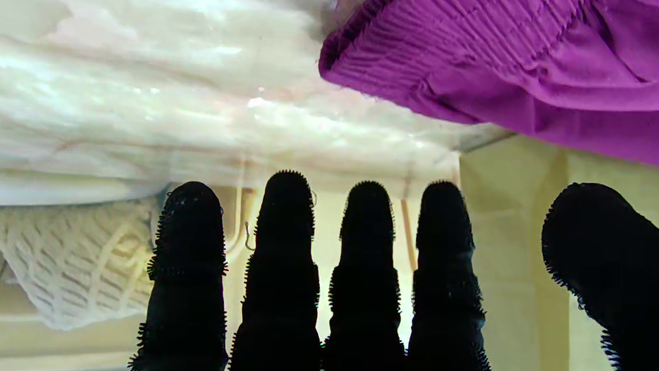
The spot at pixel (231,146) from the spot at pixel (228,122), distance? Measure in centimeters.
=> 6.4 cm
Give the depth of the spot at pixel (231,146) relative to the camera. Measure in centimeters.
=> 33.6 cm
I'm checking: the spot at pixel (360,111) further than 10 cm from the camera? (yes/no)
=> yes
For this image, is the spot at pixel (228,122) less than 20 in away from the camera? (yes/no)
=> yes
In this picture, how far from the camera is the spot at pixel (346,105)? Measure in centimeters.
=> 22.8 cm
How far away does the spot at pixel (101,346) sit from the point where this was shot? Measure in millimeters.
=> 460 mm
